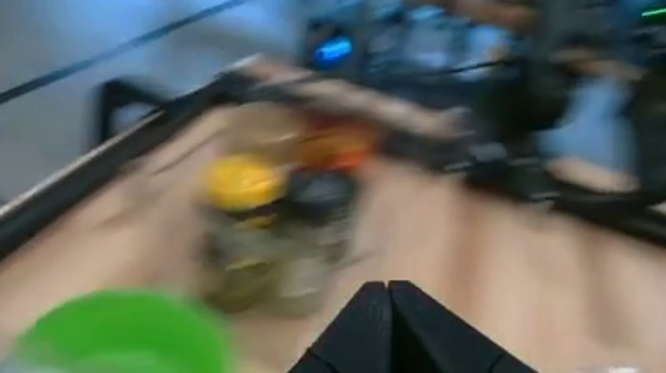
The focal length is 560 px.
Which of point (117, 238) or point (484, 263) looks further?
point (484, 263)

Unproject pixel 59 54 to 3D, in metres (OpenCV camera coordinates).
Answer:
(-1.390, -0.671, 2.870)

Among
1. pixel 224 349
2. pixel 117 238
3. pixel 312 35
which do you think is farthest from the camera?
pixel 312 35

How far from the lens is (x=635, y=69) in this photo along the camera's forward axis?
40.5cm

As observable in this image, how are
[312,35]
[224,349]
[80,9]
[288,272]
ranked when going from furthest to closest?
[80,9] > [312,35] > [288,272] > [224,349]

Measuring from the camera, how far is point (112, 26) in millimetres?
3350

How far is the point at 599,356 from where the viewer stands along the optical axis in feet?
1.52

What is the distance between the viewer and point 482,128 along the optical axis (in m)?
0.74

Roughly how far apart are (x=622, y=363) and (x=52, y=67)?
9.389 feet

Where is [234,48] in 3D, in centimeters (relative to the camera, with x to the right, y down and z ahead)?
(-60.6, -84.8, 349.6)

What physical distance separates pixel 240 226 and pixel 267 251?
0.03 meters

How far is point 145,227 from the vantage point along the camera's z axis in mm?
482

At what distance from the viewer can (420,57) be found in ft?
10.01

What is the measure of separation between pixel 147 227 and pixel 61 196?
0.247 ft

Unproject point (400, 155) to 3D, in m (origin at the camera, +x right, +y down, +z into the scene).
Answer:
(0.084, -0.038, 0.702)

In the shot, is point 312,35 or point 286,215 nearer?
point 286,215

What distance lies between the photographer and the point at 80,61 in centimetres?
286.4

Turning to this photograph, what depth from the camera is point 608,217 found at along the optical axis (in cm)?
66.3

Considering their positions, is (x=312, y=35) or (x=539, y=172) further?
(x=312, y=35)

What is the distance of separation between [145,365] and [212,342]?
5.2cm

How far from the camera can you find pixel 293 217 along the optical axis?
0.38 meters

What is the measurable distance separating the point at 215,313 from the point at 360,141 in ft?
0.62

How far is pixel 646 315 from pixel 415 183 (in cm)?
27.6
